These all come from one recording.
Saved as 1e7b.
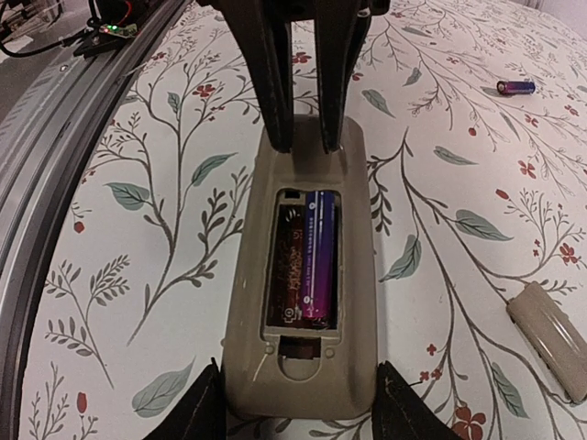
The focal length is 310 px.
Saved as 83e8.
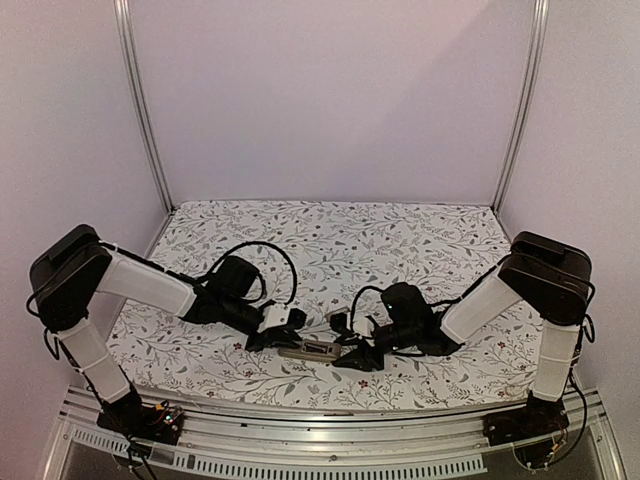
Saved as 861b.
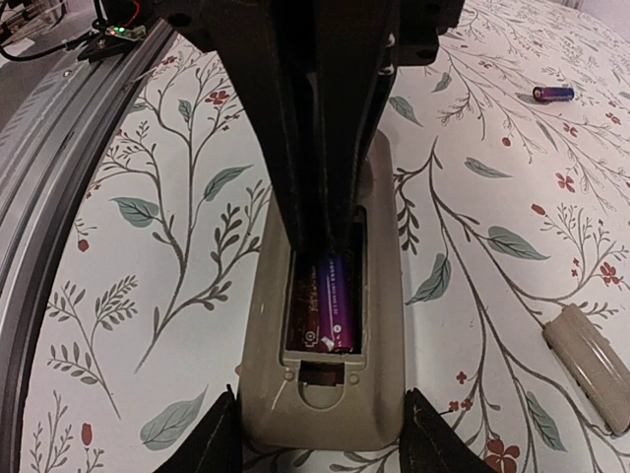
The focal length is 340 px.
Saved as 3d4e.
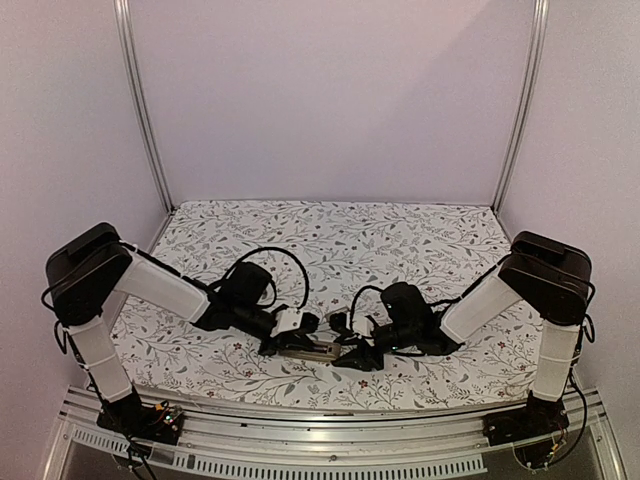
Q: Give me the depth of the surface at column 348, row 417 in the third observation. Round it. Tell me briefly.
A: It's about 0.08 metres away.
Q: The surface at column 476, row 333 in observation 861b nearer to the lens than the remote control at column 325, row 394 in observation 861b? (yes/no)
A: no
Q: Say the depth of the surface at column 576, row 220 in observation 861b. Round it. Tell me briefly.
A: Depth: 0.14 metres.
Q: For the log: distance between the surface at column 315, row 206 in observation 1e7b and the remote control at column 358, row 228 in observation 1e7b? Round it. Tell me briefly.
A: Best guess: 0.02 metres.
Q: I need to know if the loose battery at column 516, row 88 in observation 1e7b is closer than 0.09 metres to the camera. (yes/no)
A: no
